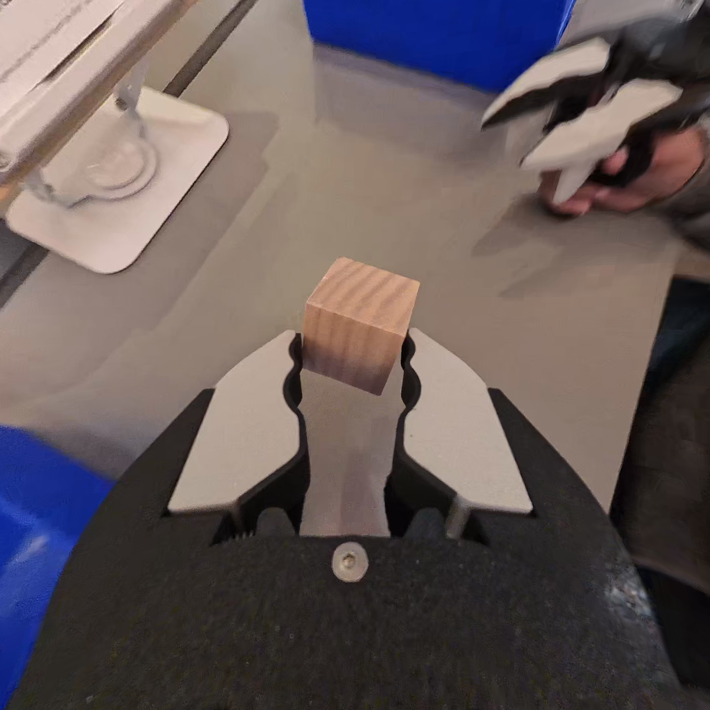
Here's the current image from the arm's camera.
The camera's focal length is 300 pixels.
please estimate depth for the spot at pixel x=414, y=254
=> The spot at pixel x=414, y=254 is at a depth of 29.8 cm.
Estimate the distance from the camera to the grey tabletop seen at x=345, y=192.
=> The camera is separated from the grey tabletop seen at x=345, y=192 by 32.0 cm.
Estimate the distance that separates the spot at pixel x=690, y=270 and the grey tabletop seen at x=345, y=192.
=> Between the spot at pixel x=690, y=270 and the grey tabletop seen at x=345, y=192, the distance is 45.2 cm.
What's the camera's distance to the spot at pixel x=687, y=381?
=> From the look of it, the spot at pixel x=687, y=381 is 31.3 cm from the camera.
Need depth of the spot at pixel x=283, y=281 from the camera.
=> The estimated depth of the spot at pixel x=283, y=281 from the camera is 29.6 cm.
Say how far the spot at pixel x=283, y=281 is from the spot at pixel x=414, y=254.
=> From the spot at pixel x=283, y=281 to the spot at pixel x=414, y=254 it is 13.4 cm.
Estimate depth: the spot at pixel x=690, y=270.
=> The depth of the spot at pixel x=690, y=270 is 38.4 cm.
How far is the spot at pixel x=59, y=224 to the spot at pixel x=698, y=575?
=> distance from the spot at pixel x=59, y=224 to the spot at pixel x=698, y=575 is roughly 71.1 cm
